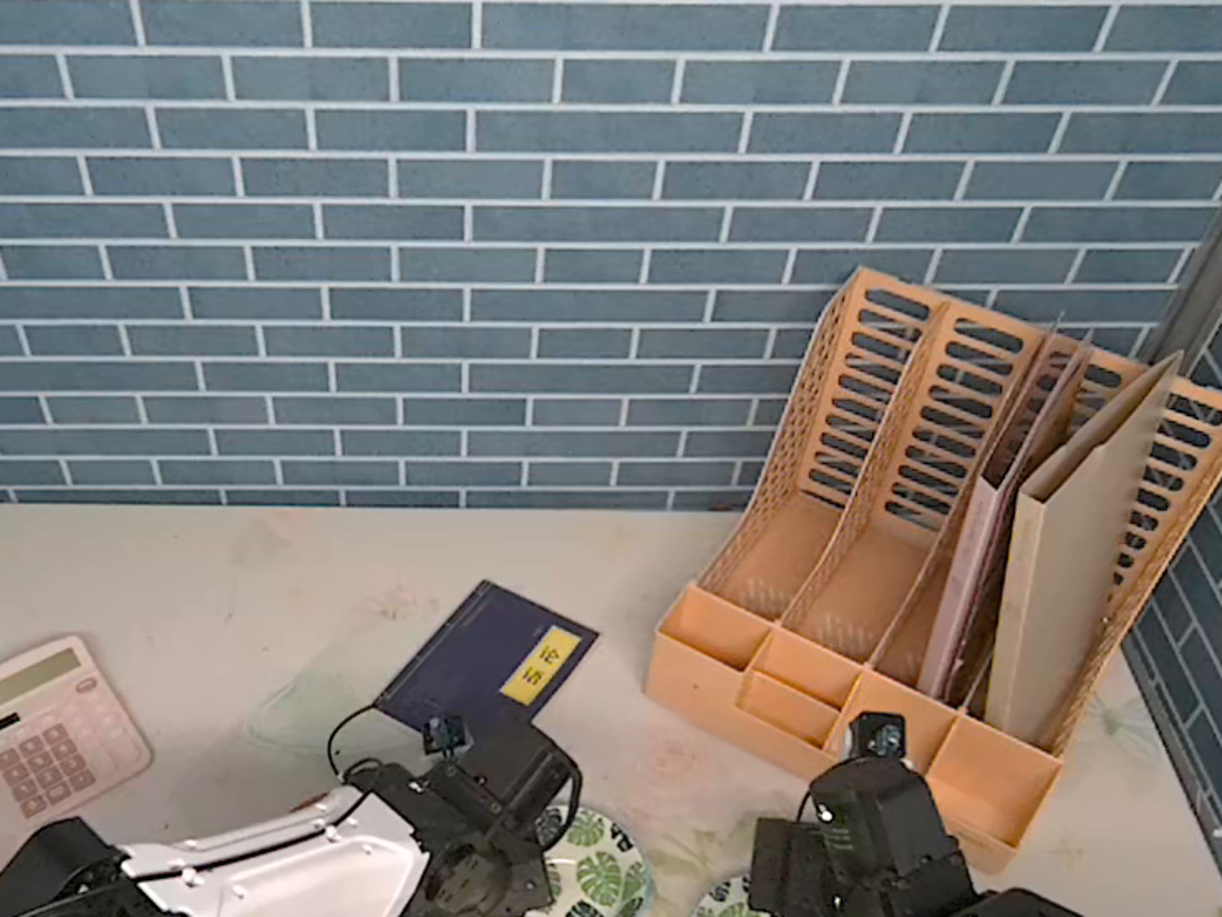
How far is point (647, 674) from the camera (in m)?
1.075
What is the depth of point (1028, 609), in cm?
88.6
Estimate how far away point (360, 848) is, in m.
0.619
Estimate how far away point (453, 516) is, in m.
1.274
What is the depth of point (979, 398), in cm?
107.3
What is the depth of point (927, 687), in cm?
98.1
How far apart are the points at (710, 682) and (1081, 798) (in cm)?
33.6
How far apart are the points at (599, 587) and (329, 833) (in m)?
0.630
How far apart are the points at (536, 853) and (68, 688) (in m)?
0.465
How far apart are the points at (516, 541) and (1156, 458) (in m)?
0.567
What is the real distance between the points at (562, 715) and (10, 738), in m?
0.476
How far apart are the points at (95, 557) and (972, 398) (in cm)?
83.1
